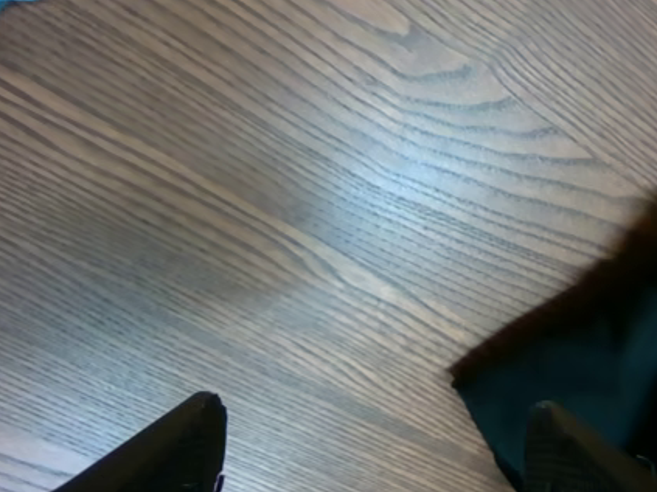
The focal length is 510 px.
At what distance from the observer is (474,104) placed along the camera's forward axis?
10.48 inches

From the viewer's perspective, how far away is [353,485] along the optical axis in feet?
0.99

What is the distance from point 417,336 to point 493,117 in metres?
0.13

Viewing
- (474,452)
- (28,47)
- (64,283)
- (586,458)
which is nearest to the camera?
(586,458)

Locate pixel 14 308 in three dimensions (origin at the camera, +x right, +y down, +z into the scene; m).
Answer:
(-0.153, 0.030, 0.262)

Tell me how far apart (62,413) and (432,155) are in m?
0.24

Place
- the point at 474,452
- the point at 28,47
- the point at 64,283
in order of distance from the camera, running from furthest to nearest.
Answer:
the point at 474,452
the point at 64,283
the point at 28,47

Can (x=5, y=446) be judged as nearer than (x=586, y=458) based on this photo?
No

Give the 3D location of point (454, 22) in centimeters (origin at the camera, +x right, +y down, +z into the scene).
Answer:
(6.6, -11.7, 25.7)

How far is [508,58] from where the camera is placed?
264mm

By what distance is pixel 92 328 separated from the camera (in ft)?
0.88

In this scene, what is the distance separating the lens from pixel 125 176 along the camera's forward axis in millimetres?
255

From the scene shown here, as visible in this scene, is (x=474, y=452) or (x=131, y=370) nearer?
(x=131, y=370)

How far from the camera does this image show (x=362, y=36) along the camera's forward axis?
254 millimetres

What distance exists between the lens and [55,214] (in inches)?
10.05

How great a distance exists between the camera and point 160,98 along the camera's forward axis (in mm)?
250

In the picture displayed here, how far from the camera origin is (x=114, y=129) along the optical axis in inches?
9.86

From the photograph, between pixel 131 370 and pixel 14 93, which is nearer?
pixel 14 93

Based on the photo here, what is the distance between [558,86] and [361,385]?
8.00 inches

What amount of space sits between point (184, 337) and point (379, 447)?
0.430 feet

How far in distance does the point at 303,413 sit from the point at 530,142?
20.0cm

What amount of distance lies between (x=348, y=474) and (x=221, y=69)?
236mm

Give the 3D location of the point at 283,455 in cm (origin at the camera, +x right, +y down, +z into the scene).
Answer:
(-2.5, 12.0, 29.4)
